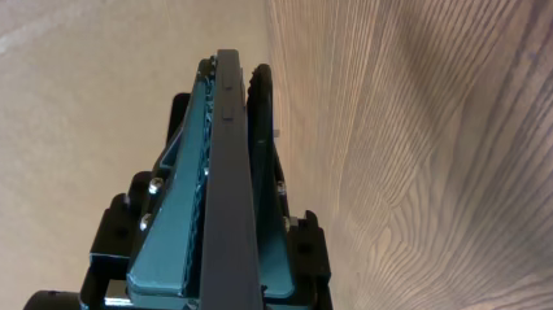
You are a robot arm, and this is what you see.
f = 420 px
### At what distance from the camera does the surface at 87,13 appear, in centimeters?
37.7 centimeters.

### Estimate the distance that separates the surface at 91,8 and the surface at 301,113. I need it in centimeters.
29.0 centimeters.

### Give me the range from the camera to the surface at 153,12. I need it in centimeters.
41.8 centimeters.

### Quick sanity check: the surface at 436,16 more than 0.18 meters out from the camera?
Yes.

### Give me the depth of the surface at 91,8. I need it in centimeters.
37.4 centimeters.

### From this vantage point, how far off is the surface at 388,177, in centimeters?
45.8 centimeters.

